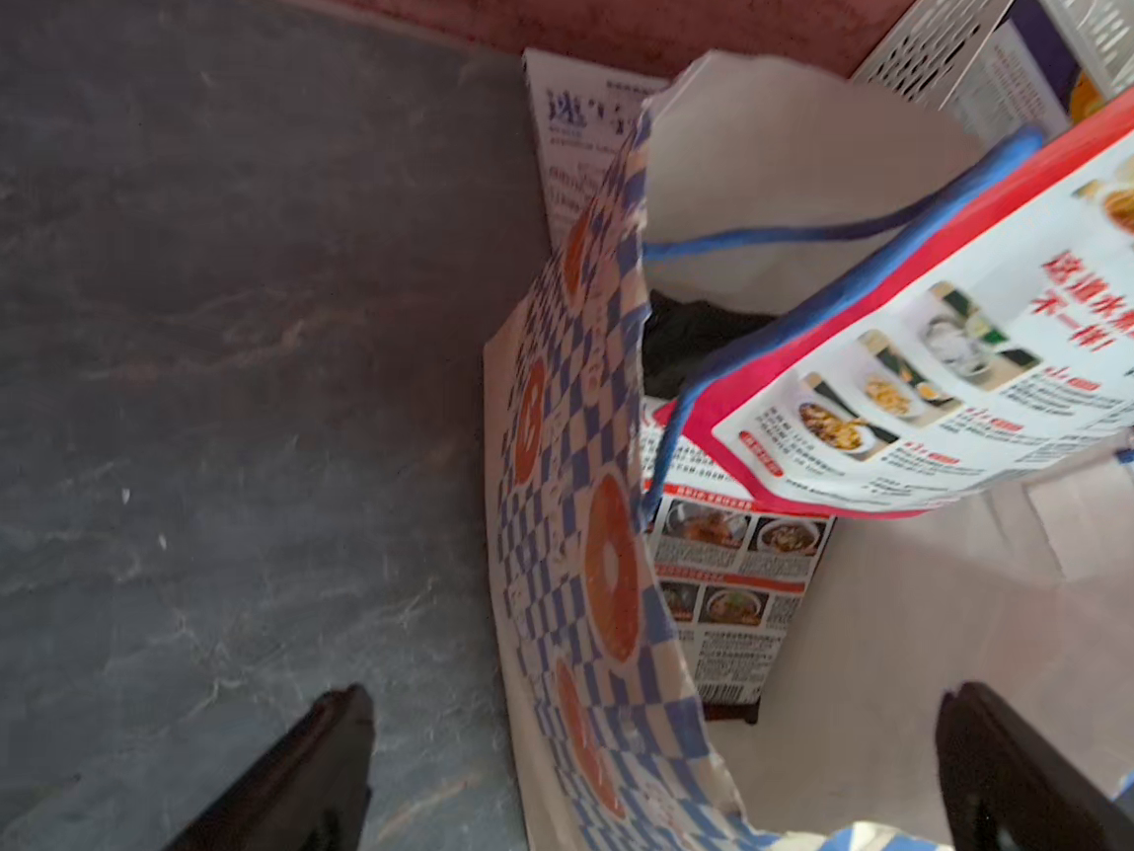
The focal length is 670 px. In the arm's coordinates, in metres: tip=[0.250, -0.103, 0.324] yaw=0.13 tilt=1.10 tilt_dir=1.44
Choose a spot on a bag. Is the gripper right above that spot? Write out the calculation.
Bag: at (599, 576)
Where the gripper would land: (370, 772)
Error right in the image: about 0.022 m
Error up in the image: about 0.039 m
Image right, in the arm's axes = (cos(yaw), sin(yaw)) = (cos(0.13), sin(0.13)) = (0.992, 0.130)
Image up, in the arm's axes = (-sin(yaw), cos(yaw)) = (-0.130, 0.992)
Move = error right * image right + error up * image up = 0.022 * (0.992, 0.130) + 0.039 * (-0.130, 0.992) = (0.017, 0.042) m
Target = tip + move = (0.250, -0.103) + (0.017, 0.042) = (0.267, -0.061) m
Length of the move = sqrt(0.017^2 + 0.042^2) = 0.045 m
Lined up (within 0.02 m)? 0.045 >= 0.02, so no
